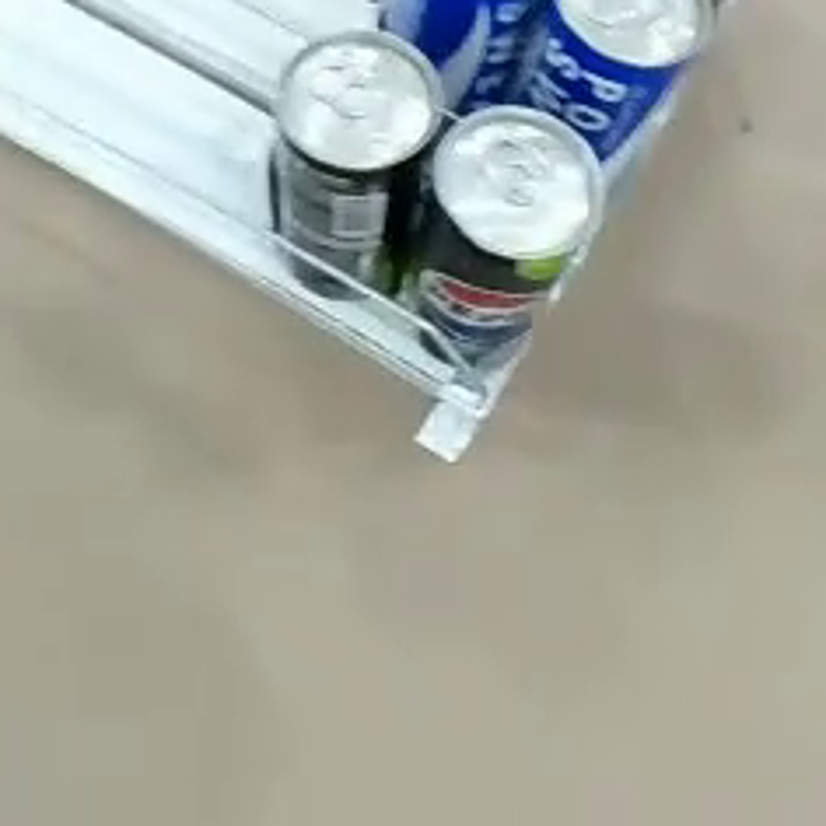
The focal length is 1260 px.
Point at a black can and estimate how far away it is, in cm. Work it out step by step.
Location: (358, 103)
Opposite edges: (274, 164), (421, 164)
Span in pixels = 421 - 274 = 147 px
Actual span ≈ 4.7 cm
Depth = focal length · actual span / span in pixels = 1260 · 4.7 / 147 = 40.3 cm
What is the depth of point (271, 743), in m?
0.466
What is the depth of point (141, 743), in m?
0.465
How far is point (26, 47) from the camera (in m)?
0.514
